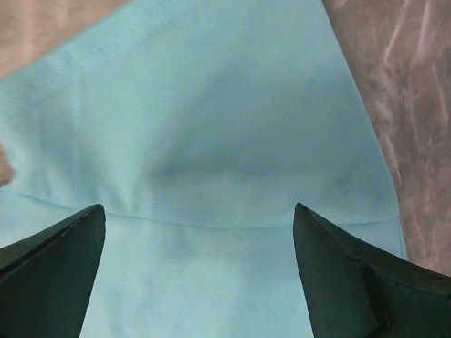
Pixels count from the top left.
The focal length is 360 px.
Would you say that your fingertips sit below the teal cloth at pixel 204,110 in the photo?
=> yes
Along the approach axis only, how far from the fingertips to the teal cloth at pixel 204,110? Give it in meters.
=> 0.039
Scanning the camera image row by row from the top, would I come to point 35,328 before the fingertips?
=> no
